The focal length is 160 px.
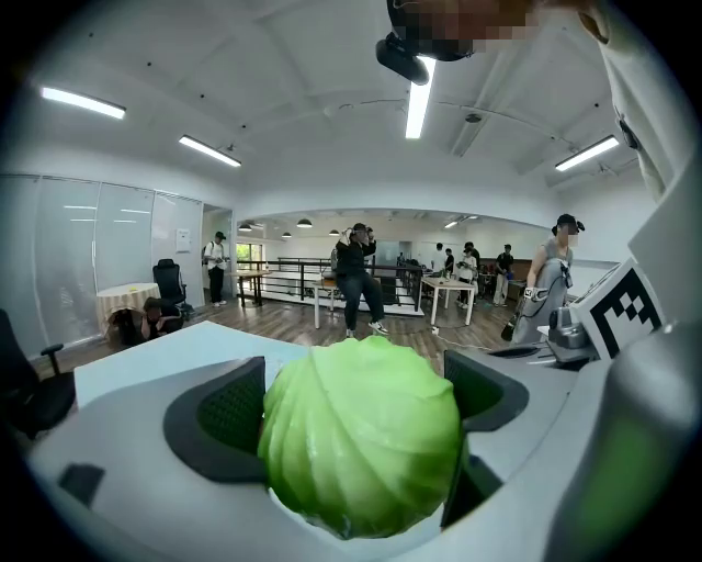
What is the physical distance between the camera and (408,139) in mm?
2484

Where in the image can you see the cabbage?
(359, 434)

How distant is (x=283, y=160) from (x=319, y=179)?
1.01m

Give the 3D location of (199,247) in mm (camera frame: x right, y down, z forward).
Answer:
(-2973, -600, 2499)

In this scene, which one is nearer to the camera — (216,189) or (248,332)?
(248,332)

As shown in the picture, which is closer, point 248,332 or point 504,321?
point 248,332

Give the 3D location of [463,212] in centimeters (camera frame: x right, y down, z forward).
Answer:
(198.9, -119.4, 255.5)

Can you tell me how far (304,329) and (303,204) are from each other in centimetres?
233.9

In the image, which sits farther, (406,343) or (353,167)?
(353,167)

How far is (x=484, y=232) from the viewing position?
183.44 inches

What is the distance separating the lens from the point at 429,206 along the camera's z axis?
2.66m

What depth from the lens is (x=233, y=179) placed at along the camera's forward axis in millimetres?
2911

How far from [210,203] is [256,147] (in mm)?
1450

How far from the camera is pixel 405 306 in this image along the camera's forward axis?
132.34 inches

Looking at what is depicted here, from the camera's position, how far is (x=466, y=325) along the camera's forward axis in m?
2.57

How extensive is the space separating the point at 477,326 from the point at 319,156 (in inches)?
172.21

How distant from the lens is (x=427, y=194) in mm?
2635

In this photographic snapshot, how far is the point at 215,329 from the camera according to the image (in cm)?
70.9
